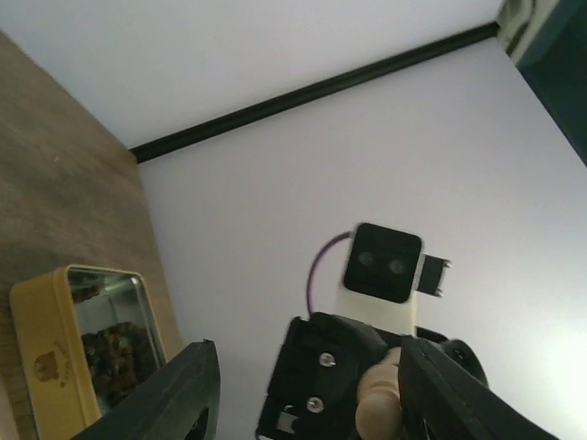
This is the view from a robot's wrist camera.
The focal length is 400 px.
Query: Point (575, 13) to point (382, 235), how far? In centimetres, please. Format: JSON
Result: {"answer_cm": 223.0}
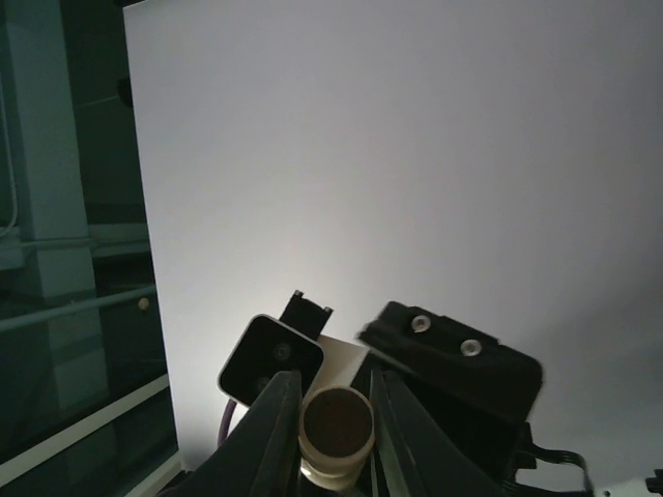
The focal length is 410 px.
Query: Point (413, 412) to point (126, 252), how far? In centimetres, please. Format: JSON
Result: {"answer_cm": 253.4}
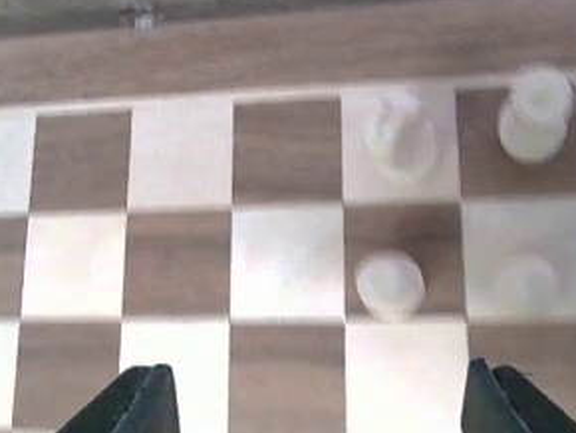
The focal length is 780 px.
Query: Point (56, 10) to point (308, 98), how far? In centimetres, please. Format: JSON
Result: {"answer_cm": 10.7}
